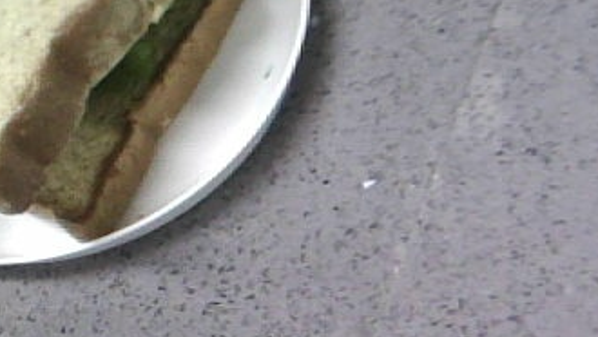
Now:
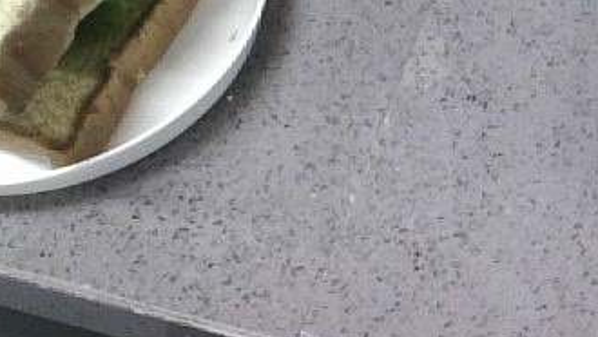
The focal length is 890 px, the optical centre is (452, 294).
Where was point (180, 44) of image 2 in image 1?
[208, 81]
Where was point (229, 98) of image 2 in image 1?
[263, 148]
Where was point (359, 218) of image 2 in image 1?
[404, 295]
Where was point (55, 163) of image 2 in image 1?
[73, 236]
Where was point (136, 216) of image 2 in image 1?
[163, 287]
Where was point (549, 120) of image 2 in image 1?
out of view
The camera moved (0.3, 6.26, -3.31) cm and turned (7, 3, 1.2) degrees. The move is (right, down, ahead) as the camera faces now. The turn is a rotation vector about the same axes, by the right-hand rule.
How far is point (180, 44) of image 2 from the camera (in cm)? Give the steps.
Same point in image 1: (208, 81)
Lens distortion: small
With the camera's turn undone = (208, 81) rotated by (-7, -3, -1.2) degrees = (160, 196)
Parallax in y = 196 - 44 = 152 px
Pixels from centre = 196 - 294 = -98 px
Depth = (focal length * move down - pixels from centre * move ahead) / parallax = (890 * 6.26 - (-98) * (-3.31)) / 152 = (5571.4 - 324.38) / 152 = 5247.02 / 152 = 34.5 cm
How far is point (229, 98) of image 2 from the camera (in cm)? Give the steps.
Same point in image 1: (263, 148)
Lens distortion: small
With the camera's turn undone = (263, 148) rotated by (-7, -3, -1.2) degrees = (214, 261)
Parallax in y = 261 - 98 = 163 px
Pixels from centre = 261 - 294 = -33 px
Depth = (focal length * move down - pixels from centre * move ahead) / parallax = (890 * 6.26 - (-33) * (-3.31)) / 163 = (5571.4 - 109.23) / 163 = 5462.17 / 163 = 33.5 cm
